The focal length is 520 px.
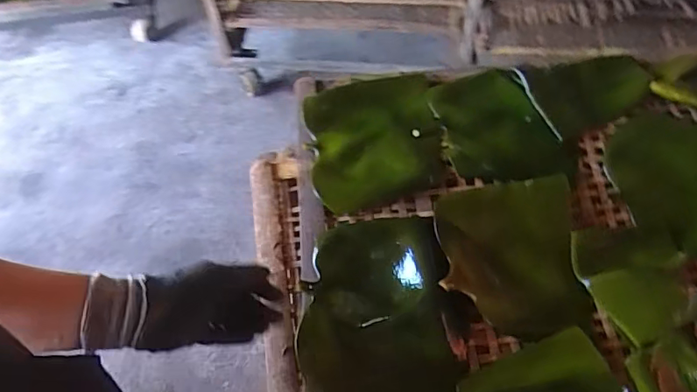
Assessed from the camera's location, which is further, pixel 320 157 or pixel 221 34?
pixel 221 34

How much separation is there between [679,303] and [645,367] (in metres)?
0.088

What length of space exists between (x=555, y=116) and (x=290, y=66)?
4.937ft

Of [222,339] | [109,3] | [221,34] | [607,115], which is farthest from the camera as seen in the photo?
[221,34]

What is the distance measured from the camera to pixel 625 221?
670 mm

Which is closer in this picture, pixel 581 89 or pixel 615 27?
pixel 581 89

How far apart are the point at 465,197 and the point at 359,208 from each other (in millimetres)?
139

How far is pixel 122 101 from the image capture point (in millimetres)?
2306

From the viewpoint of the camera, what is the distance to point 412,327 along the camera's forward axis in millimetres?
579

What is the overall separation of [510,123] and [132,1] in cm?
212.1

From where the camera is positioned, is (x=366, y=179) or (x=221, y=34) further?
(x=221, y=34)

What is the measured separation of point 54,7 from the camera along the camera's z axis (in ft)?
7.813

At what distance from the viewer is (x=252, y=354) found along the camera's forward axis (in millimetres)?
1517

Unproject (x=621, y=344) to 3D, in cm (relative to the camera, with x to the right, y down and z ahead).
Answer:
(31.0, 16.9, 57.2)

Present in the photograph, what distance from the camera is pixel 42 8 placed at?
2375mm

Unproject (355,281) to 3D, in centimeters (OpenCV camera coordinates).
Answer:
(0.8, 9.9, 59.7)

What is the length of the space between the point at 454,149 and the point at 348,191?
16.4 centimetres

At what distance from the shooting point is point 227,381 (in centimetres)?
146.8

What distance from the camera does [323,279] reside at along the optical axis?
0.596m

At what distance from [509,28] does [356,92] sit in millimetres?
1191

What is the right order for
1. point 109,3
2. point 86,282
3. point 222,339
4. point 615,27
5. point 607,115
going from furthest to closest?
1. point 109,3
2. point 615,27
3. point 607,115
4. point 222,339
5. point 86,282

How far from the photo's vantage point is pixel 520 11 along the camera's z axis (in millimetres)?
1697

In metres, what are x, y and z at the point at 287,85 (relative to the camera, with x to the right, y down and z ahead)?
(-0.257, -0.470, 2.213)
